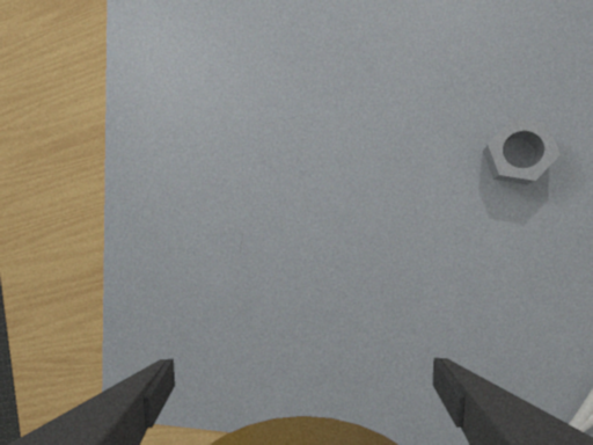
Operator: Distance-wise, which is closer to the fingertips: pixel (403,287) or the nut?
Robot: Pixel (403,287).
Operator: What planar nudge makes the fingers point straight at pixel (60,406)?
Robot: Left: 15.0 cm, down: 8.2 cm.
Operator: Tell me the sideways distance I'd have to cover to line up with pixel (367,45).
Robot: Right: 3.4 cm.
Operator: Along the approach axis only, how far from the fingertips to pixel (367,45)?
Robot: Approx. 10.0 cm.
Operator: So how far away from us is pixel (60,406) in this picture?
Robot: Approx. 25.5 cm.
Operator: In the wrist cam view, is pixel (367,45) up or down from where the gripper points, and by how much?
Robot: Up: 12.8 cm.
